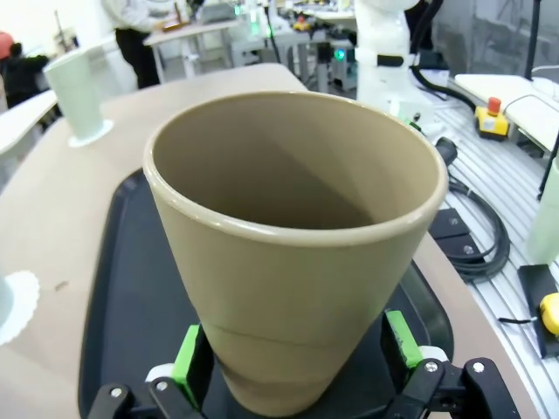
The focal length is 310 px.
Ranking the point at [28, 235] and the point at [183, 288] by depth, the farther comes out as the point at [28, 235].
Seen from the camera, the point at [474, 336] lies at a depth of 0.189 m.
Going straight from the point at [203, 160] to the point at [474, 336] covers 0.211 m.
